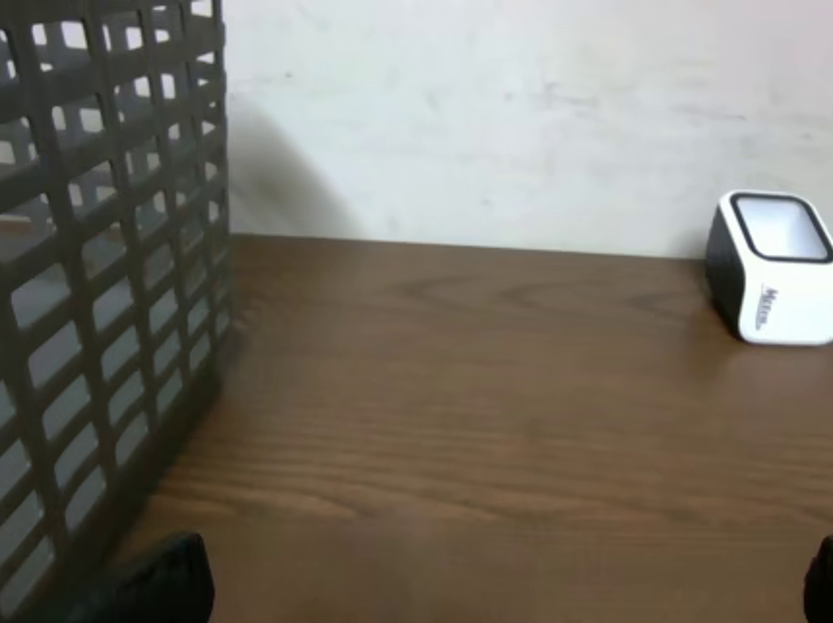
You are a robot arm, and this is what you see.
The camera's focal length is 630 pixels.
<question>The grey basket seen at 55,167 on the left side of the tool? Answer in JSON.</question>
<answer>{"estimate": true}</answer>
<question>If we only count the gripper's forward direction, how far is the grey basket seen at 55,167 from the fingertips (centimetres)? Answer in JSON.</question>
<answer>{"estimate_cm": 12.9}</answer>
